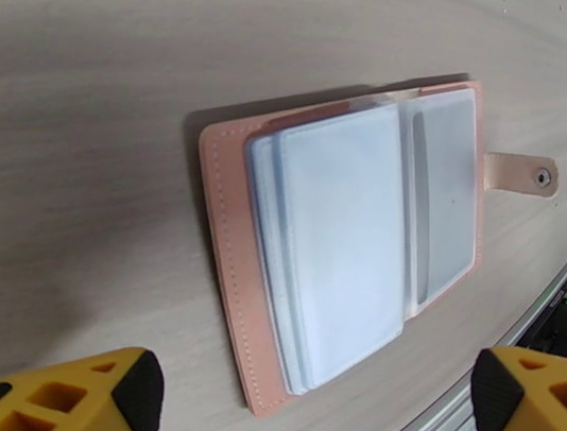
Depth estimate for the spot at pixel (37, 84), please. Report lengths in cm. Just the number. 9.1
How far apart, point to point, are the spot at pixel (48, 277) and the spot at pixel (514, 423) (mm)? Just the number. 111
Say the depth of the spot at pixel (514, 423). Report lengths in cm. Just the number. 7.1
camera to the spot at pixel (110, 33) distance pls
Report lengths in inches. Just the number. 3.9
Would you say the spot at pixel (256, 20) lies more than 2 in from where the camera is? Yes
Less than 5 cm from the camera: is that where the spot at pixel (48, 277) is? No
